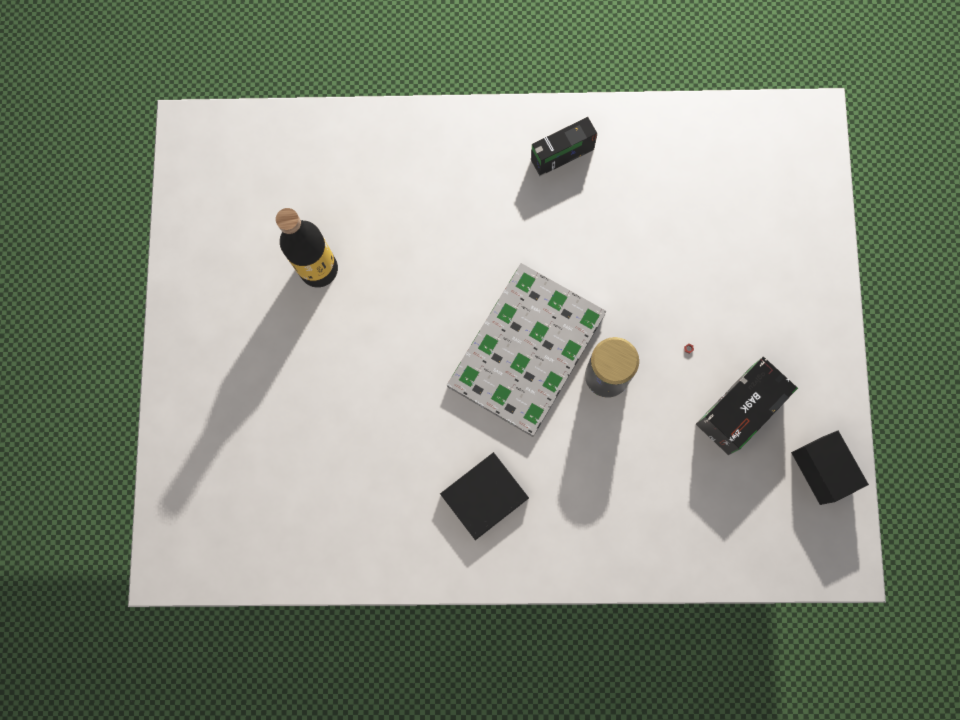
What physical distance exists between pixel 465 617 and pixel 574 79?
1298mm

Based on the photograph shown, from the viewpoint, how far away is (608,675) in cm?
224.7

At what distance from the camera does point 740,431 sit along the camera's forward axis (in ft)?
4.71

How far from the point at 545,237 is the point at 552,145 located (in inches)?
5.43

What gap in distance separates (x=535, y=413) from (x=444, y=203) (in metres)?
0.36

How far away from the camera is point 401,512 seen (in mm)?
1503

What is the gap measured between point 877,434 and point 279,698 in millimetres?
1451

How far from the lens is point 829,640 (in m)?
2.25

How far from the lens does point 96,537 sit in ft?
7.65

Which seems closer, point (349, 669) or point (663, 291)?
point (663, 291)

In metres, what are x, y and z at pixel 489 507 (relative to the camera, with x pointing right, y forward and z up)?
(0.014, 1.476, -0.210)

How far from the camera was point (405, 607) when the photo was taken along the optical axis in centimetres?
228.5

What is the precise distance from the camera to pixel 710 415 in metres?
1.44

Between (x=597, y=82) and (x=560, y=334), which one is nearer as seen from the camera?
(x=560, y=334)

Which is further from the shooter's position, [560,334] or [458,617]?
[458,617]

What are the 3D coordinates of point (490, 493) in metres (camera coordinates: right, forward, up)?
(0.015, 1.480, -0.191)

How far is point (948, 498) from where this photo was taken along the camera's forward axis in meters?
2.30
